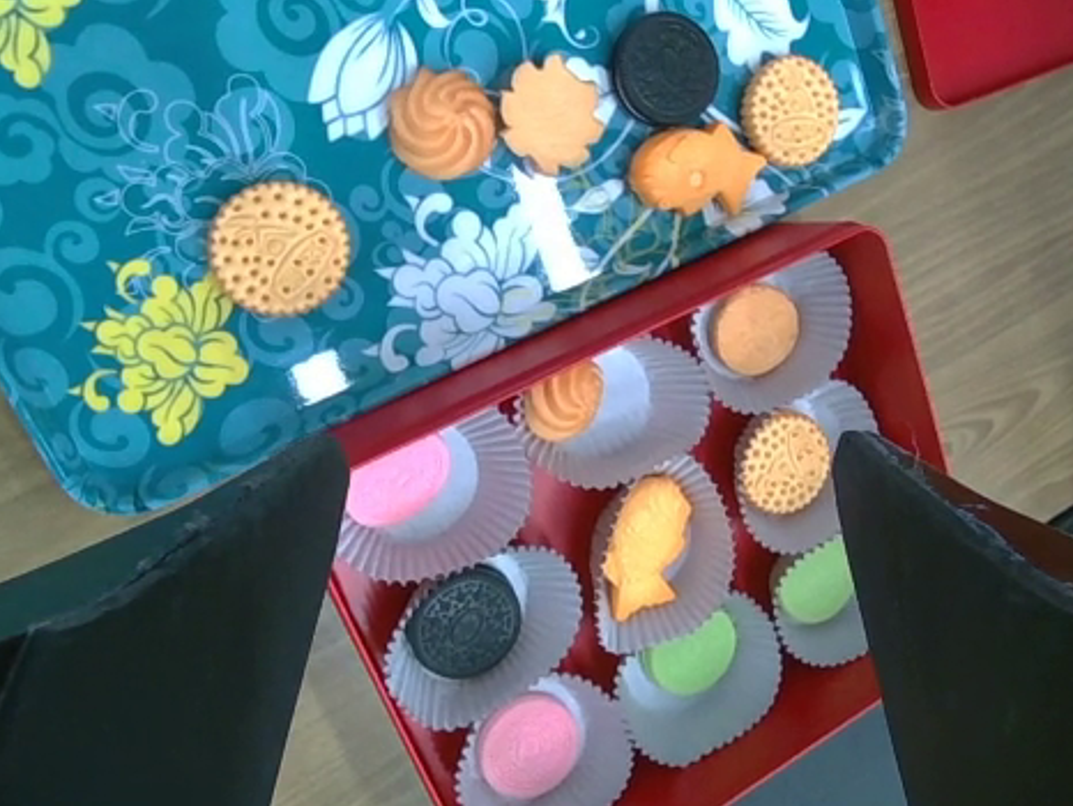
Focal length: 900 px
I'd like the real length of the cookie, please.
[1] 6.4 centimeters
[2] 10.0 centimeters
1
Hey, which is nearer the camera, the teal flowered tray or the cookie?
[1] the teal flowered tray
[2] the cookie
1
